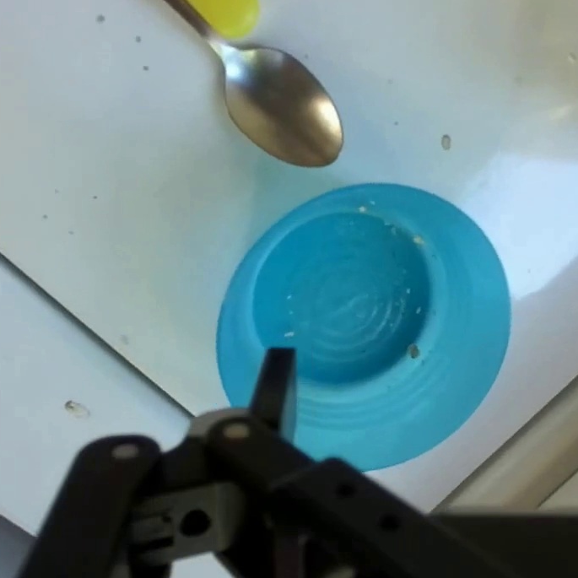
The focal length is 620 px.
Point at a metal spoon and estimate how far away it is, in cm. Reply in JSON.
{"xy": [283, 107], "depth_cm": 23.5}
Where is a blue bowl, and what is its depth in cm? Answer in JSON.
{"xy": [342, 289], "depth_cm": 27.8}
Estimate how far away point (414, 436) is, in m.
0.268
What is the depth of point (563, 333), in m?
0.326
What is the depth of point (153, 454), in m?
0.107
